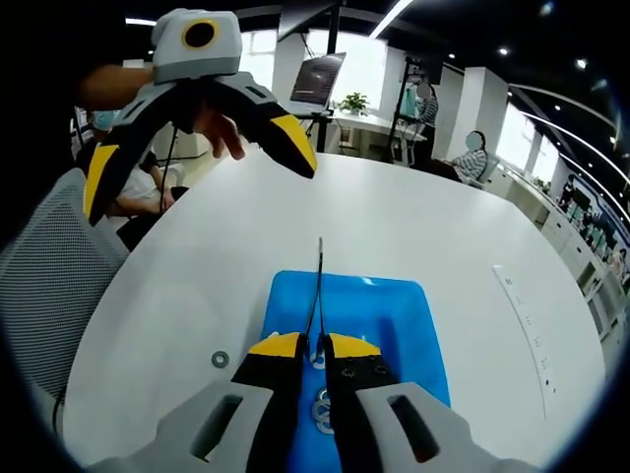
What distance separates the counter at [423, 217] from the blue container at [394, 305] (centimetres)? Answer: The distance is about 25.6 centimetres.
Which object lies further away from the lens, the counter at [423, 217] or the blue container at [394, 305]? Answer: The counter.
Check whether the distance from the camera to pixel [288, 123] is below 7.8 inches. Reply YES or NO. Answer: YES
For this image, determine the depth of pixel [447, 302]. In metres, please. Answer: Maybe 0.209 metres.
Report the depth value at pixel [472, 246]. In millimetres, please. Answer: 307 millimetres or so.
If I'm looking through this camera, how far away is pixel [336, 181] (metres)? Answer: Roughly 0.432 metres from the viewpoint.
